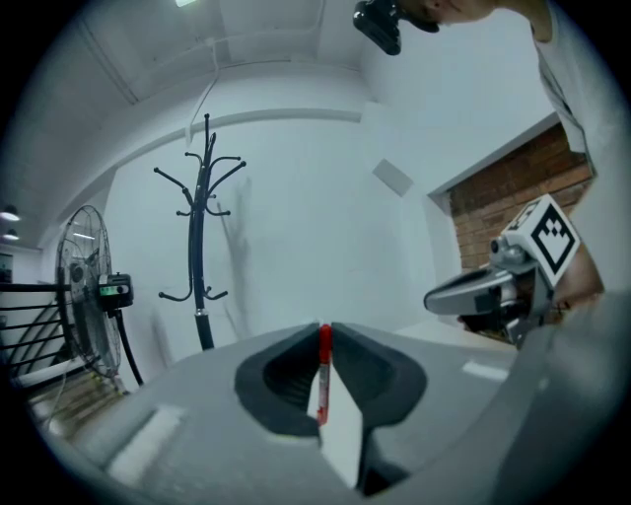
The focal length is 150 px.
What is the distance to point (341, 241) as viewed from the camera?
72.0cm

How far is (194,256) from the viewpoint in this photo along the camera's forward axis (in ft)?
1.386

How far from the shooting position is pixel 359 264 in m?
0.715

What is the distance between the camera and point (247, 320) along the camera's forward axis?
616 mm

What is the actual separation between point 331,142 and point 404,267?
855mm

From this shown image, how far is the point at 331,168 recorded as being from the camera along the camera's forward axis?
2.529 feet

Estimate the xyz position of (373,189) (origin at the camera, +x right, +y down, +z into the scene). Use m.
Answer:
(0.303, -0.343, 0.784)

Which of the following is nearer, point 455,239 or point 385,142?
point 455,239

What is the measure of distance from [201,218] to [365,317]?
32.45 inches

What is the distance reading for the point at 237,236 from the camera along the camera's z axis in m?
0.661

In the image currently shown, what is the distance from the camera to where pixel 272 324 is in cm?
62.9

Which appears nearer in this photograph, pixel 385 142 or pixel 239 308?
pixel 239 308

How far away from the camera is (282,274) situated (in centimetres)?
66.5

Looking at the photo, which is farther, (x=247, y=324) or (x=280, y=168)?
(x=280, y=168)

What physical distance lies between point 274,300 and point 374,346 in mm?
646

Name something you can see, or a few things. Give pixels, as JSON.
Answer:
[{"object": "pen", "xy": [322, 373]}]

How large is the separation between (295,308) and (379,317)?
1.386 feet

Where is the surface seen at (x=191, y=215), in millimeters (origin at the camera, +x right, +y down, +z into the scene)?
(-461, -125, 432)
